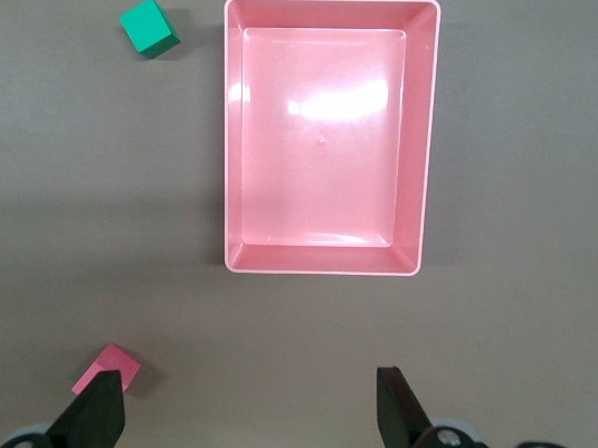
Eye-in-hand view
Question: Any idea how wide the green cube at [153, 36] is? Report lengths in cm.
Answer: 5.2 cm.

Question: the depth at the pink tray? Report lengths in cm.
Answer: 58.8 cm.

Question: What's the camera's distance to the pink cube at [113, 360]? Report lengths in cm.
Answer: 64.4 cm.

